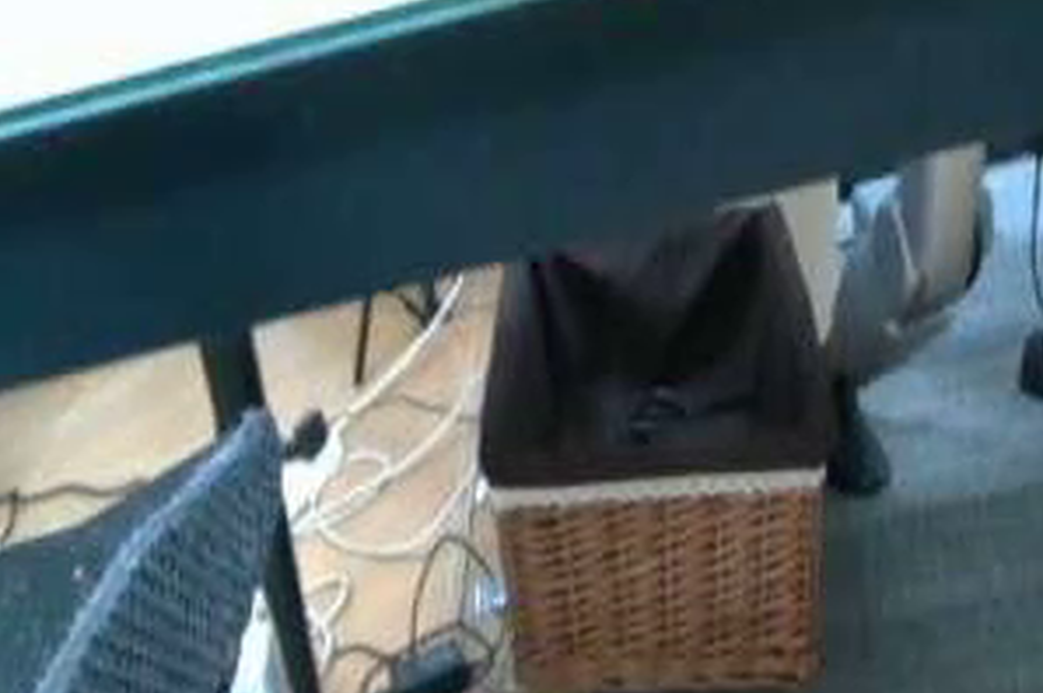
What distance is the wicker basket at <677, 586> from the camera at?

104.4 centimetres.

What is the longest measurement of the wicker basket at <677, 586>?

28.3 centimetres.

